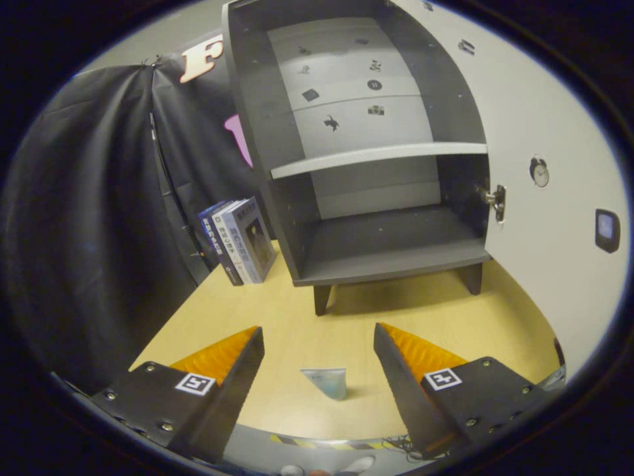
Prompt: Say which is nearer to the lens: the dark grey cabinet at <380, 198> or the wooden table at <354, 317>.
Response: wooden table

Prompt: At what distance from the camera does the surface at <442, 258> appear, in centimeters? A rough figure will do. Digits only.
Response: 31

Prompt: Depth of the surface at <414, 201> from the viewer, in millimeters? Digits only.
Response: 542

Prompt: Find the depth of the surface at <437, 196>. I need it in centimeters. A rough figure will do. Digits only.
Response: 52

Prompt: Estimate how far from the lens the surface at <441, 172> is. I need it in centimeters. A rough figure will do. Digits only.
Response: 46

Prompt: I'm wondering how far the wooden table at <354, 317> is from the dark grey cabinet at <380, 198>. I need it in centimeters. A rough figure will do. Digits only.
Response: 36

